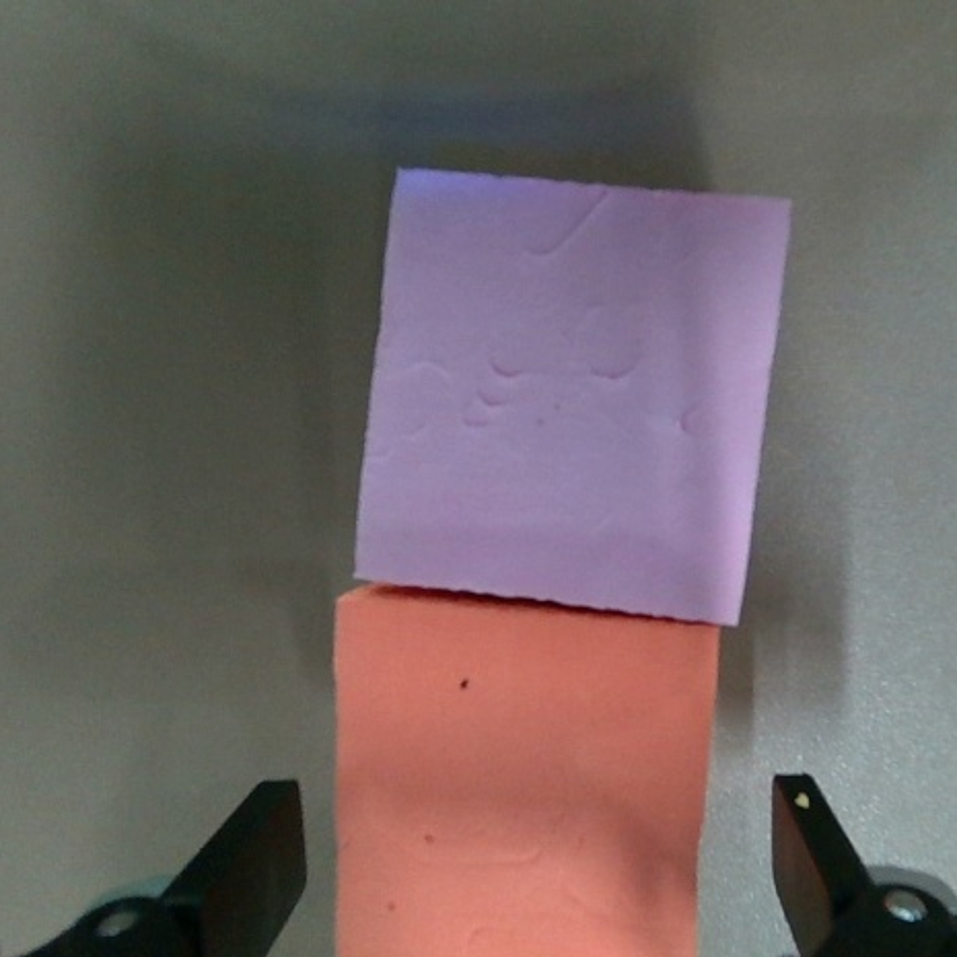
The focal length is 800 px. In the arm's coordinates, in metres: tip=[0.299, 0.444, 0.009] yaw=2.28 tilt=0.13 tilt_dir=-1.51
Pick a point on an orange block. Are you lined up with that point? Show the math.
Orange block: at (521, 793)
Where the gripper would land: (538, 787)
Error right in the picture ≈ 0.004 m
Error up in the picture ≈ 0.017 m
Picture right, in the arm's axes = (cos(yaw), sin(yaw)) = (cos(2.28), sin(2.28)) = (-0.651, 0.759)
Picture up, in the arm's axes = (-sin(yaw), cos(yaw)) = (-0.759, -0.651)
Move = error right · picture right + error up · picture up = 0.004 · (-0.651, 0.759) + 0.017 · (-0.759, -0.651) = (-0.016, -0.008) m
New position = tip + move = (0.299, 0.444) + (-0.016, -0.008) = (0.283, 0.436) m
Distance to move = √((-0.016)² + (-0.008)²) = 0.018 m
Lined up (within 0.02 m)? 0.018 < 0.02, so yes
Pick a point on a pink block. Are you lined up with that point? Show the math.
Pink block: at (571, 422)
Where the gripper would land: (538, 787)
Error right in the picture ≈ 0.013 m
Error up in the picture ≈ 0.073 m
Picture right, in the arm's axes = (cos(yaw), sin(yaw)) = (cos(2.28), sin(2.28)) = (-0.651, 0.759)
Picture up, in the arm's axes = (-sin(yaw), cos(yaw)) = (-0.759, -0.651)
Move = error right · picture right + error up · picture up = 0.013 · (-0.651, 0.759) + 0.073 · (-0.759, -0.651) = (-0.064, -0.038) m
New position = tip + move = (0.299, 0.444) + (-0.064, -0.038) = (0.235, 0.406) m
Distance to move = √((-0.064)² + (-0.038)²) = 0.074 m
Lined up (within 0.02 m)? 0.074 ≥ 0.02, so no
